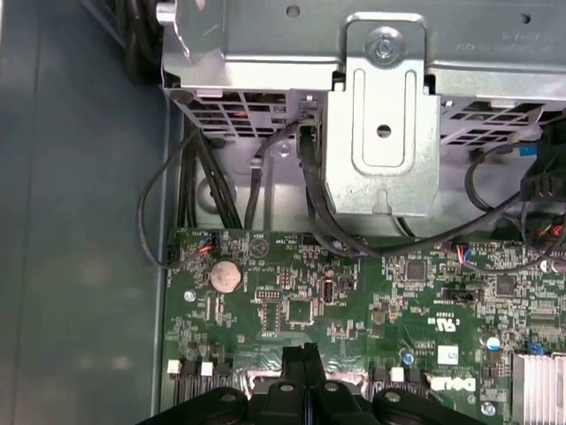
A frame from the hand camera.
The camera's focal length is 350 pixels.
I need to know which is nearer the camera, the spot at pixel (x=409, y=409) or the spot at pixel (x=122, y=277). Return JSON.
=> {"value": "spot at pixel (x=409, y=409)"}
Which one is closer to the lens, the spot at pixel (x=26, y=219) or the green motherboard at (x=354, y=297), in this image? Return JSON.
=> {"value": "spot at pixel (x=26, y=219)"}
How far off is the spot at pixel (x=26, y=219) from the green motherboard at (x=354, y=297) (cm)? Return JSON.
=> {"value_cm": 18.1}
